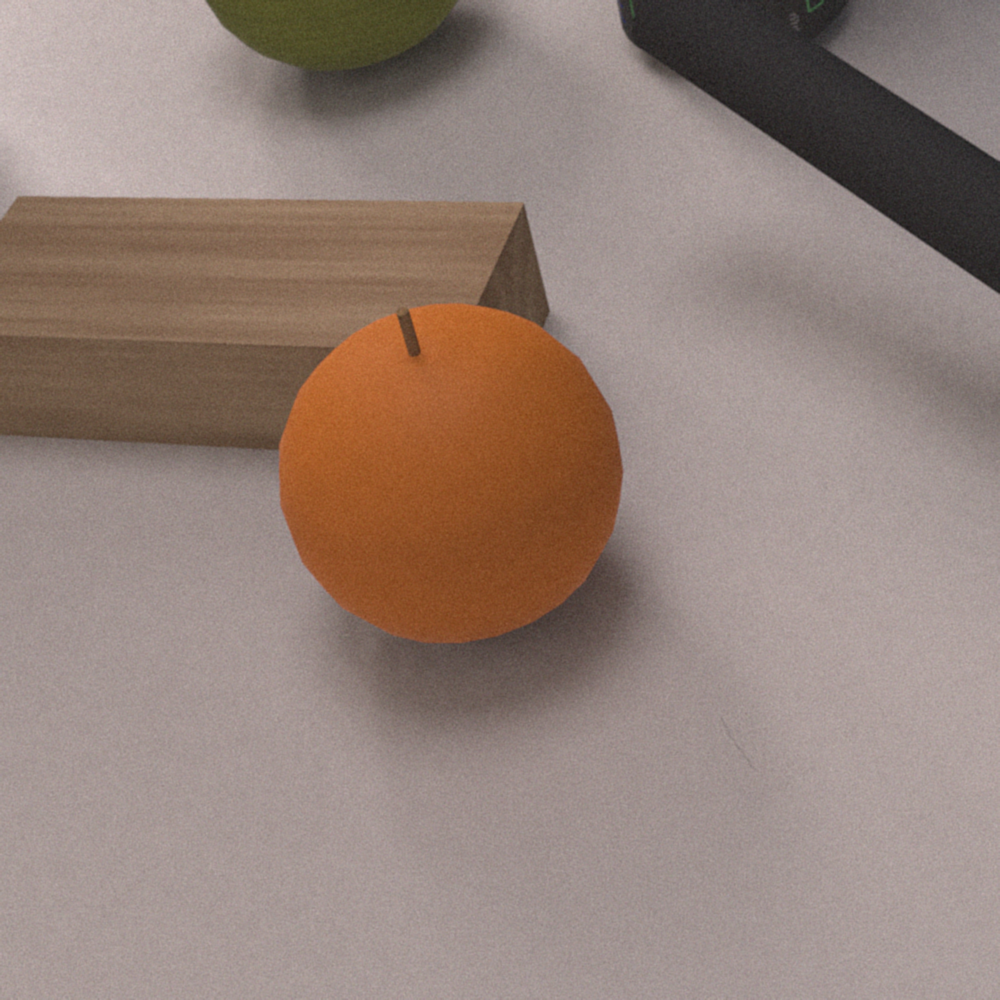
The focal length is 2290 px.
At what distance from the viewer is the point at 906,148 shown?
456mm

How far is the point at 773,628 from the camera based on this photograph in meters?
0.453

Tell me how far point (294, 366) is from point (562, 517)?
9.6 cm

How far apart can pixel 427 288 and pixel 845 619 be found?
0.399 feet

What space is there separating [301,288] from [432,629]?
0.106 m

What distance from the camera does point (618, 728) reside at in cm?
44.2

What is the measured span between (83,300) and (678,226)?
0.143 meters

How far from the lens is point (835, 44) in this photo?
1.964ft

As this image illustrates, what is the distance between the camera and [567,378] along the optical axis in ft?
1.443

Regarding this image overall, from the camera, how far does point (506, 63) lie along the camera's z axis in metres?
0.625

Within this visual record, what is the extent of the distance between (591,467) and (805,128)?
9.0 centimetres

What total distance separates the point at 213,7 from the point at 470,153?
84 mm

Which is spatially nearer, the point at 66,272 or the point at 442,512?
the point at 442,512

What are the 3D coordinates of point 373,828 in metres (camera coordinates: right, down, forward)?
(-0.024, 0.063, 0.436)

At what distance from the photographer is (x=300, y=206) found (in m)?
0.537

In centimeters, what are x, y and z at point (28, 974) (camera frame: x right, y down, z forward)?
(-8.8, 8.9, 42.7)

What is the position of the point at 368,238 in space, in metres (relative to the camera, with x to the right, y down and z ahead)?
(-0.030, -0.060, 0.522)

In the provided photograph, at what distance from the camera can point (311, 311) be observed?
506 millimetres

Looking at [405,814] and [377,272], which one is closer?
[405,814]

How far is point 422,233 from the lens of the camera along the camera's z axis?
519 millimetres

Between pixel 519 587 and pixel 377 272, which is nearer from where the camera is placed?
pixel 519 587
